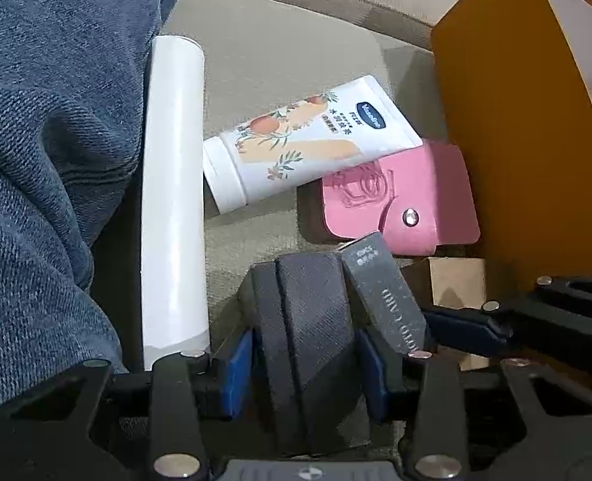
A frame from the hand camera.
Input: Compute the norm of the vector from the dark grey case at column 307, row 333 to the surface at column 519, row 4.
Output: 23.8 cm
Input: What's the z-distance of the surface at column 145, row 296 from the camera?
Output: 13.9 cm
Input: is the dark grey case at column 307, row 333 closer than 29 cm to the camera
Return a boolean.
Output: True
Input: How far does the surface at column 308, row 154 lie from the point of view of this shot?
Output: 20.3 cm
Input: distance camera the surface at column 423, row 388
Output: 8.4 cm
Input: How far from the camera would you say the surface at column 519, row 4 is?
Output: 22.3 cm
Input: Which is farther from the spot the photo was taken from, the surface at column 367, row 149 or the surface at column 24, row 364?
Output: The surface at column 367, row 149
